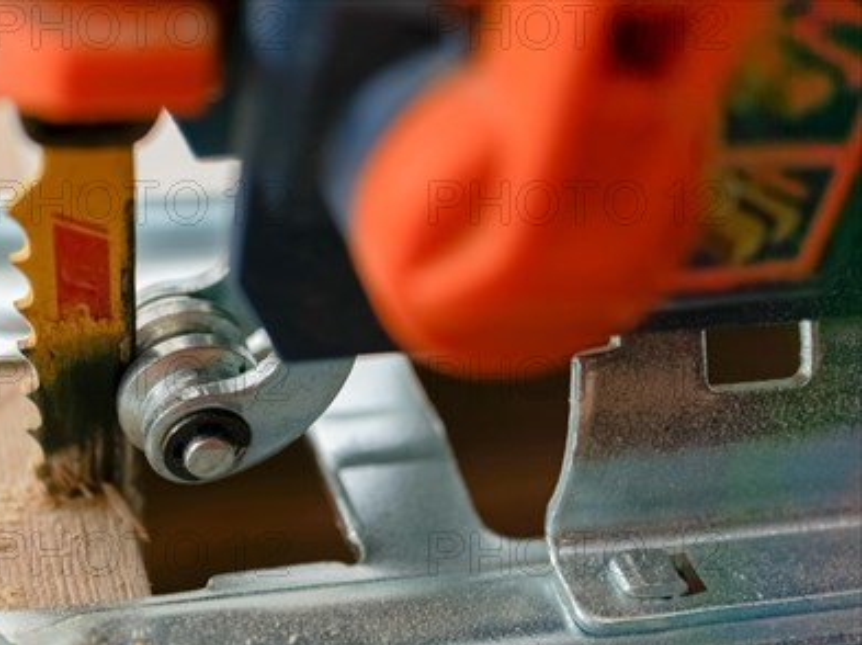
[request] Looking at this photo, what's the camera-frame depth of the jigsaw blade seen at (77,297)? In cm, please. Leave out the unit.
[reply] 21.0
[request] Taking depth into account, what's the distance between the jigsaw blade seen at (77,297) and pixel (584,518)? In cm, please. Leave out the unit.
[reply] 4.8
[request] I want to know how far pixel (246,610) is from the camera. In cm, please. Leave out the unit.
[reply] 20.6
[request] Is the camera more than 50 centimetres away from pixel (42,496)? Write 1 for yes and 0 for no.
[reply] 0
